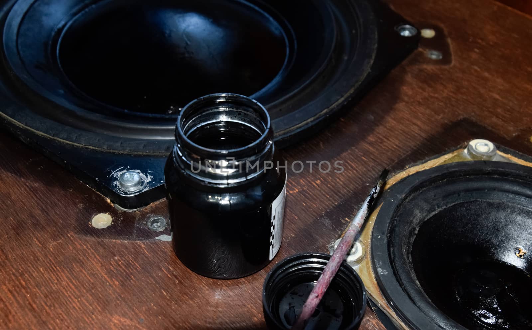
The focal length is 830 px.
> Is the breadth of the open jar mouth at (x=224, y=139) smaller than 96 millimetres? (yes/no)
yes
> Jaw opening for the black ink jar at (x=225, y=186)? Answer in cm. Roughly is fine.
5 centimetres
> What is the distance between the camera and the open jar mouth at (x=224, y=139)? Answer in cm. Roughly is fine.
37 centimetres
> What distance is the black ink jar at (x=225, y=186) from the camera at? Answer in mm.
335 millimetres
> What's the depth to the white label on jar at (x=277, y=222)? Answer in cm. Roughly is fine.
36 centimetres
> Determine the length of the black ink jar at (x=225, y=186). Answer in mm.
77 millimetres
